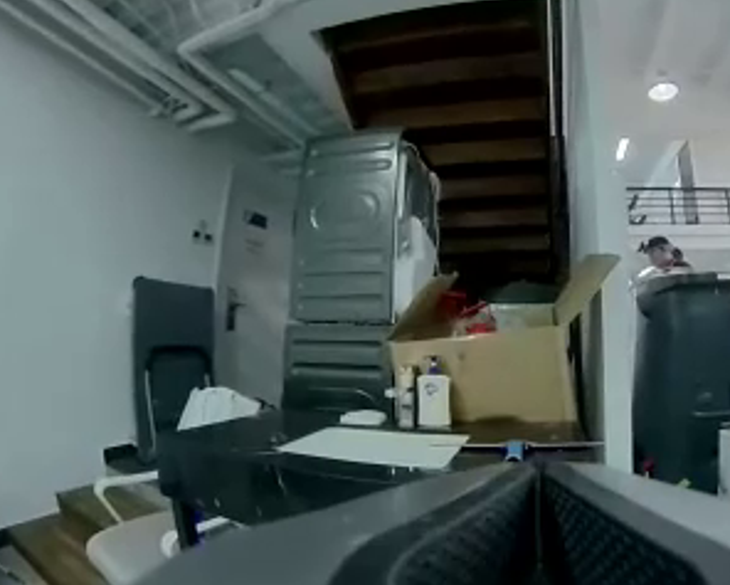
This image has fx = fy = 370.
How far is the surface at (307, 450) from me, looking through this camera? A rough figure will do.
roughly 86 cm
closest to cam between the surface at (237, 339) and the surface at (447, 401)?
the surface at (447, 401)
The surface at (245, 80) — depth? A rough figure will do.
roughly 231 cm
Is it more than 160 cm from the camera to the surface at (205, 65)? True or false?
true
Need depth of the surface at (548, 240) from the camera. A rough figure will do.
roughly 261 cm
